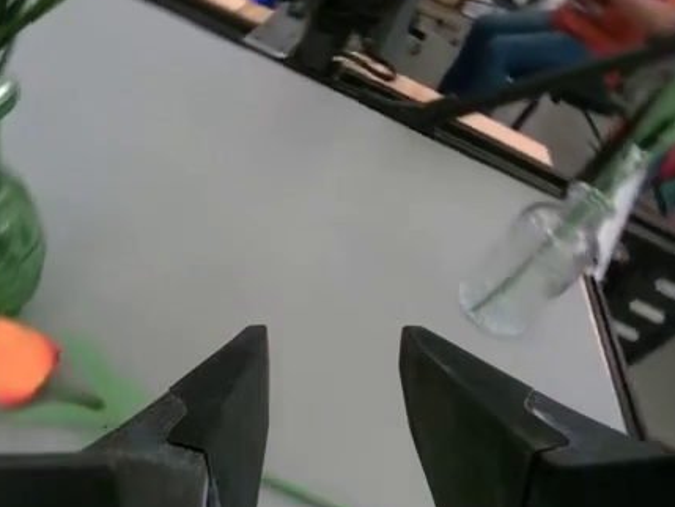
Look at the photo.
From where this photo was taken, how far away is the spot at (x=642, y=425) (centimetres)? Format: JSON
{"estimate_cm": 42.5}

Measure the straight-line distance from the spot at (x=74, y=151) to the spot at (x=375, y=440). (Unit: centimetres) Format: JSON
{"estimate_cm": 29.9}

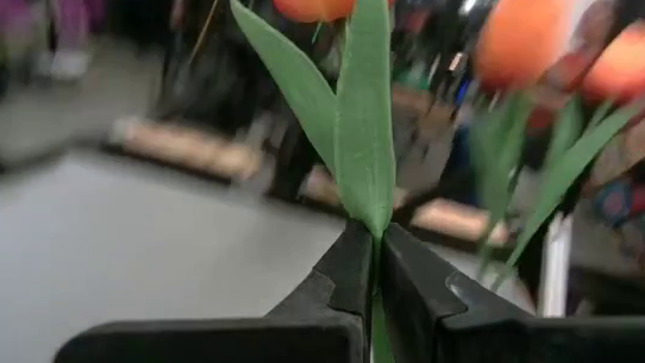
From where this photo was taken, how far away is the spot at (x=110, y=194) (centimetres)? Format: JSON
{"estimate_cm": 55.2}

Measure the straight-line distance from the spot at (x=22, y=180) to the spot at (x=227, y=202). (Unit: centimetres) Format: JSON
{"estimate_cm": 28.0}

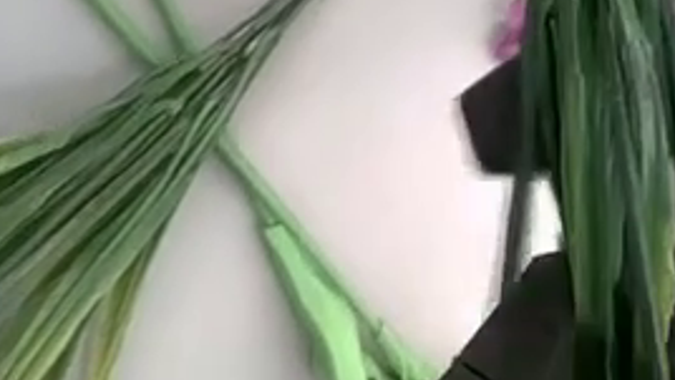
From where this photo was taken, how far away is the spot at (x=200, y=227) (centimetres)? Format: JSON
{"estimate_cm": 25.8}

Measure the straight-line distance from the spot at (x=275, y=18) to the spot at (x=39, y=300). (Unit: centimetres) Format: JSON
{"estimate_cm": 10.6}

